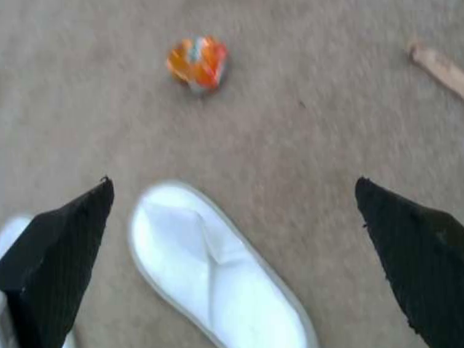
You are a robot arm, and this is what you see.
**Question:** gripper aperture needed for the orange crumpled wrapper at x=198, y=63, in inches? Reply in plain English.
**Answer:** To fit around the orange crumpled wrapper at x=198, y=63, the fingers should spread 3.5 in.

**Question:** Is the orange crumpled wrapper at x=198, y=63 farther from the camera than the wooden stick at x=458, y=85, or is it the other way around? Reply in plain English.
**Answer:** Measured from the camera, the farther of the orange crumpled wrapper at x=198, y=63 and the wooden stick at x=458, y=85 is the orange crumpled wrapper.

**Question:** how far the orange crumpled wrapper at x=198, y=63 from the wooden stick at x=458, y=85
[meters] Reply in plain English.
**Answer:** The estimated distance from the wooden stick at x=458, y=85 to the orange crumpled wrapper at x=198, y=63 is 0.319 m.

